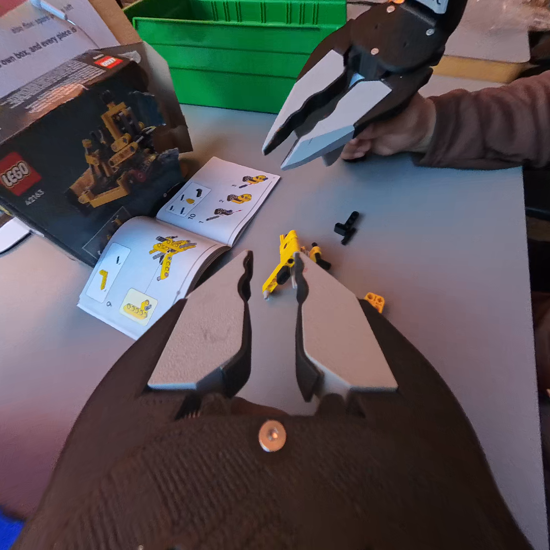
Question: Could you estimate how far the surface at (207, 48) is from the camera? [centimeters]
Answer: Close to 30.6 centimeters.

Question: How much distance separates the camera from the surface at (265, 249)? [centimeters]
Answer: It's roughly 24.0 centimeters from the lens.

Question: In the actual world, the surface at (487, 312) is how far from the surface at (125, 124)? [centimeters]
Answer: I'd say 34.9 centimeters.

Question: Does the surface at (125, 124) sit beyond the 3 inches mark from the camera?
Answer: Yes.

